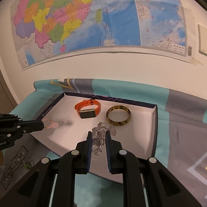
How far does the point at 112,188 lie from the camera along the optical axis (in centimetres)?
11.7

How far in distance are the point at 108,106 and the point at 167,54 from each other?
227 millimetres

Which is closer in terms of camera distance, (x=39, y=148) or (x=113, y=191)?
(x=113, y=191)

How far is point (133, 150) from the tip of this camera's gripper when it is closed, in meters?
0.091

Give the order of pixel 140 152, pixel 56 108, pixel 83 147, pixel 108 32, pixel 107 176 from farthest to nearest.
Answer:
pixel 56 108, pixel 108 32, pixel 140 152, pixel 107 176, pixel 83 147

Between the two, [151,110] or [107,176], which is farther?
[151,110]

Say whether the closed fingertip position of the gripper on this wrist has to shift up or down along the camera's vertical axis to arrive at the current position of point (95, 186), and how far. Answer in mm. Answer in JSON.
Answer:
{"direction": "down", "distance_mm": 96}

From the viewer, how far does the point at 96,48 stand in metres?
0.272

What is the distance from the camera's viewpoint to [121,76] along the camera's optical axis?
11.80 inches

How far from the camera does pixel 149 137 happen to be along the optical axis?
0.184m

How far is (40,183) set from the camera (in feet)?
0.119

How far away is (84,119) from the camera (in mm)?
249

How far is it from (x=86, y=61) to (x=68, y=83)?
0.412ft

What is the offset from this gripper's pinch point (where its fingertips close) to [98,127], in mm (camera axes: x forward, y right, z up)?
(8, -1, 12)

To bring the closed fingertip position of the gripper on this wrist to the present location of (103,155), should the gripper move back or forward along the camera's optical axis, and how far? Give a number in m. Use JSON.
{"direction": "forward", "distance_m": 0.042}

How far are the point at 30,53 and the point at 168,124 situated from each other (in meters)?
0.692

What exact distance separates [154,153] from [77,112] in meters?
0.225

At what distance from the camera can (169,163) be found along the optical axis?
0.130m

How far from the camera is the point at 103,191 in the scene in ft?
0.371

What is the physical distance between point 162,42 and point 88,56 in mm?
233

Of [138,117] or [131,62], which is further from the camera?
[131,62]

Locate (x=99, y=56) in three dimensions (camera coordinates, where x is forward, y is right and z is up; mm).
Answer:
(286, -11, 152)

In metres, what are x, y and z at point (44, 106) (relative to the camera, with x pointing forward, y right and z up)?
(0.328, -0.226, -0.007)

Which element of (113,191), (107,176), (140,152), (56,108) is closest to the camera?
(113,191)

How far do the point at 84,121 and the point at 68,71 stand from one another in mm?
240

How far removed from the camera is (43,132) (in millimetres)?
227

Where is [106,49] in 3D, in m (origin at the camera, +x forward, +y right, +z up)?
(0.263, 0.010, 0.164)
